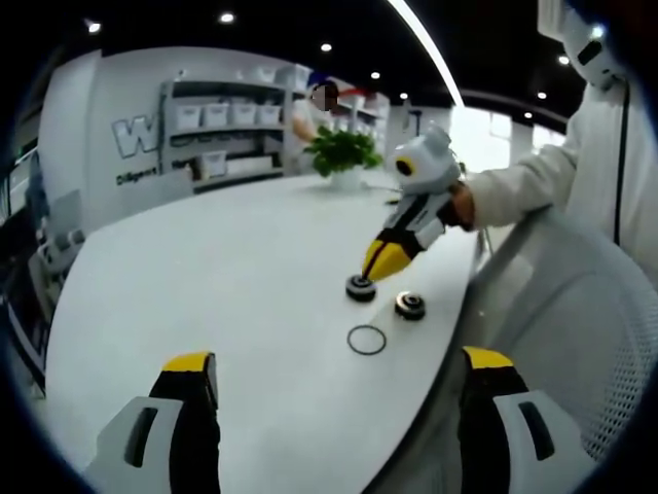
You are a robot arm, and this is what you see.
How do pixel <352, 402> and pixel <252, 115> compare, which is closer to the camera?

Pixel <352, 402>.

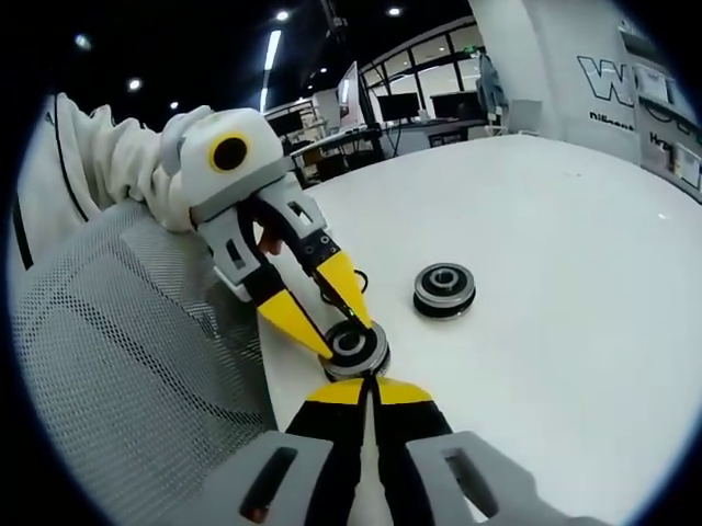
How do pixel <478, 432> and pixel <323, 164> compare, which is closer to the camera?

Pixel <478, 432>.

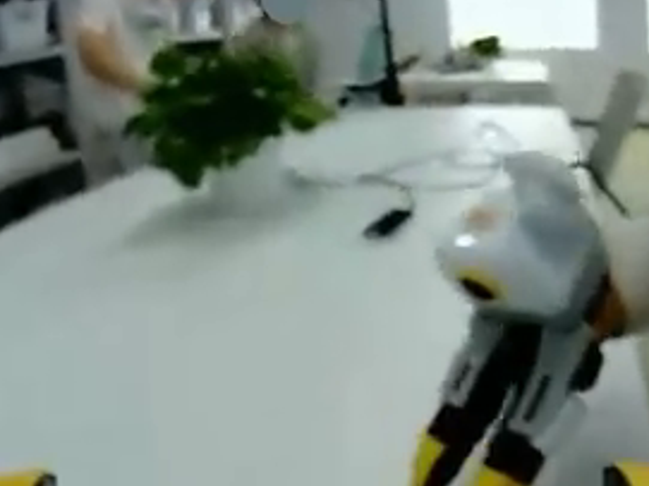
How do pixel <463, 53> and pixel <513, 262> compare, which is closer to the camera?

Pixel <513, 262>.

